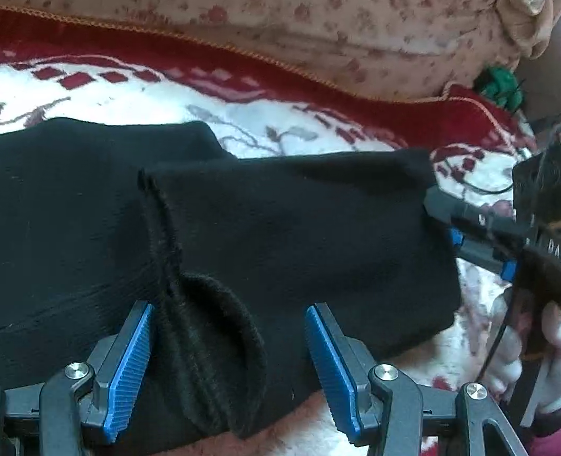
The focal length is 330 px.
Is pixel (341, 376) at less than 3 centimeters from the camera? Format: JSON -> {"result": false}
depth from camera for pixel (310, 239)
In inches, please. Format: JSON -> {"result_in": 5.7}
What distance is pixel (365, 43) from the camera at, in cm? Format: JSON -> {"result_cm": 42.2}
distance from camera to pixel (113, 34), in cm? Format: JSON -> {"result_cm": 26.8}
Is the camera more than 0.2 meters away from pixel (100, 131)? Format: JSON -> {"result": false}
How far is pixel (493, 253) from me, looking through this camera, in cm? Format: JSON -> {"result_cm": 23.3}
